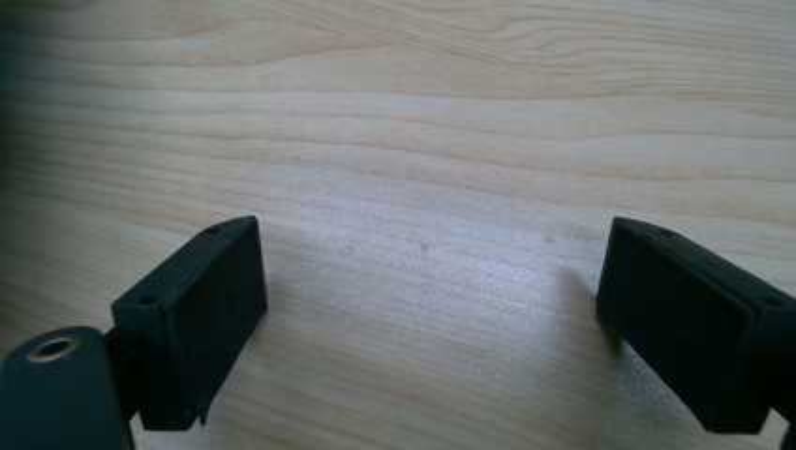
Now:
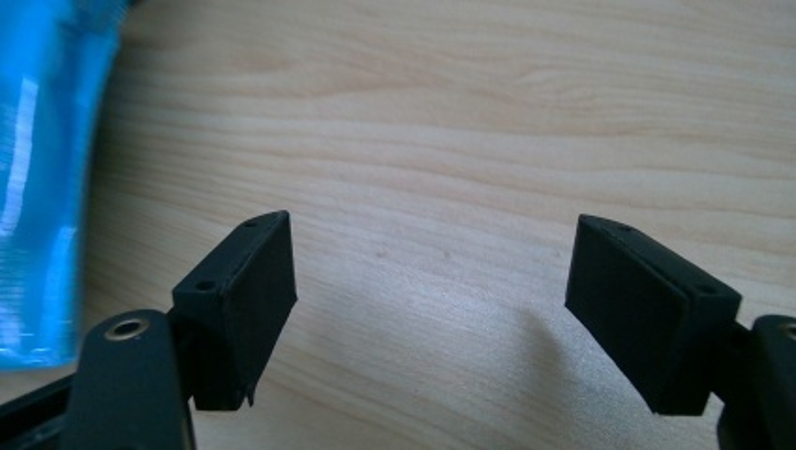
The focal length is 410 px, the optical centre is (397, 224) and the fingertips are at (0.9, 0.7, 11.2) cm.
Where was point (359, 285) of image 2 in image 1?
[323, 293]
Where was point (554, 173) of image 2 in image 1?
[542, 144]
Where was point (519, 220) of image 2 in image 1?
[504, 202]
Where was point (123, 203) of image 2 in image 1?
[25, 208]
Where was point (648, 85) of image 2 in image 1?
[640, 35]
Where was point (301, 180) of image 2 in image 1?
[246, 168]
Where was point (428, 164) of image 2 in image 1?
[397, 139]
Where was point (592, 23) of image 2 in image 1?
out of view
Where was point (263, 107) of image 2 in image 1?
[196, 79]
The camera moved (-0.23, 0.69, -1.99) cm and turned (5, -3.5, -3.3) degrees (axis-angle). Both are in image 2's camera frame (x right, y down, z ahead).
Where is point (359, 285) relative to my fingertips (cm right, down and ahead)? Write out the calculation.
Same point in image 1: (323, 293)
Lens distortion: small
Without the rotation = (323, 293) rotated by (-5, 3.5, 3.3) degrees = (343, 326)
Disparity in y = 326 − 285 = 41 px
Pixels from centre = 326 − 224 = 102 px
Depth = (focal length × move down − pixels from centre × move ahead) ÷ disparity = (410 × 0.69 − 102 × (-1.99)) ÷ 41 = (282.9 − (-202.98)) ÷ 41 = 485.88 ÷ 41 = 11.9 cm
Right of the camera = (x − centre x) × depth ÷ focal length = (359 − 397) × 11.9 ÷ 410 = -1.1 cm
Down from the camera = (y − centre y) × depth ÷ focal length = (285 − 224) × 11.9 ÷ 410 = 1.8 cm
From the fingertips = (right, down, depth) − fingertips = (-1.1, 1.8, 11.9) − (0.9, 0.7, 11.2) = (-2.0, 1.1, 0.7) cm
Would the fingertips close on that exact spot? maybe
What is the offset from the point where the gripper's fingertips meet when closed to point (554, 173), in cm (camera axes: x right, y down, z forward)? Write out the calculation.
Same point in image 1: (542, 144)
Lens distortion: small
Without the rotation = (542, 144) rotated by (-5, 3.5, 3.3) degrees = (572, 188)
Disparity in x = 572 − 554 = 18 px
Pixels from centre = 572 − 397 = 175 px
Depth = (focal length × move right − pixels from centre × move ahead) ÷ disparity = (410 × (-0.23) − 175 × (-1.99)) ÷ 18 = (-94.3 − (-348.25)) ÷ 18 = 253.95 ÷ 18 = 14.1 cm
Right of the camera = (x − centre x) × depth ÷ focal length = (554 − 397) × 14.1 ÷ 410 = 5.4 cm
Down from the camera = (y − centre y) × depth ÷ focal length = (173 − 224) × 14.1 ÷ 410 = -1.8 cm
From the fingertips = (right, down, depth) − fingertips = (5.4, -1.8, 14.1) − (0.9, 0.7, 11.2) = (4.5, -2.5, 2.9) cm
Would the fingertips close on that exact spot? no
